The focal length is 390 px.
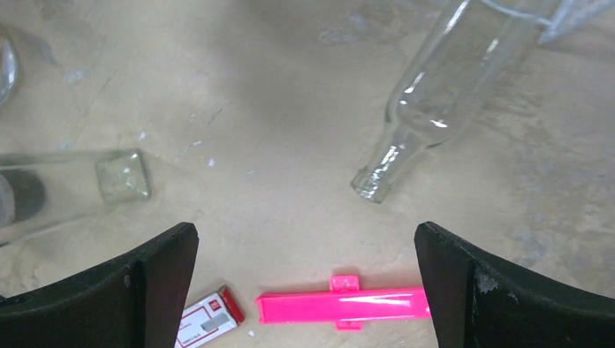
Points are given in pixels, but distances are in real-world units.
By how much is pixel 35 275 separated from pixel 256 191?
10.11 inches

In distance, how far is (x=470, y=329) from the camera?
0.098 metres

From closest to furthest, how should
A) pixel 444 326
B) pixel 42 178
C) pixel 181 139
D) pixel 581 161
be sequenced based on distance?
pixel 444 326 → pixel 581 161 → pixel 181 139 → pixel 42 178

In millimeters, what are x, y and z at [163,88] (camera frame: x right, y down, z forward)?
(-130, -77, 349)

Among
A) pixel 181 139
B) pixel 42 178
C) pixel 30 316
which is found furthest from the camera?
pixel 42 178

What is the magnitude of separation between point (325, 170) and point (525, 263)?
18.3cm

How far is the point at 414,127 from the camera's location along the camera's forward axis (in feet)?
1.034

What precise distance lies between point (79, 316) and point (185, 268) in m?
0.062

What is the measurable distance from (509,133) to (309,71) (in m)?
0.170

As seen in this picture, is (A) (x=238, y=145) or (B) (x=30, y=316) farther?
(A) (x=238, y=145)

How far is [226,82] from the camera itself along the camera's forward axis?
0.339 m

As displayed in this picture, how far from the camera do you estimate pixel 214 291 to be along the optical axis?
360 mm

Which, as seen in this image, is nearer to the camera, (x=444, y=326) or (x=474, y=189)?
(x=444, y=326)

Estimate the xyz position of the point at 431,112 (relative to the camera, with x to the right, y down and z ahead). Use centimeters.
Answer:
(10.1, -5.0, 31.3)

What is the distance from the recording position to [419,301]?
12.10 inches

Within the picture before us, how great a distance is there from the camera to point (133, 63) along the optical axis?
35.1 cm

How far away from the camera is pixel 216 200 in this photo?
35.1 centimetres

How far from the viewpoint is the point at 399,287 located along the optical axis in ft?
1.085

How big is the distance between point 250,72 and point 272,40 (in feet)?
0.108

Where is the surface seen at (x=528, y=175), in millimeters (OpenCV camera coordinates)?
(178, 1, 306)

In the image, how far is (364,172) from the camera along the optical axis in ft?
1.063

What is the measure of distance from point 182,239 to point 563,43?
0.314 metres
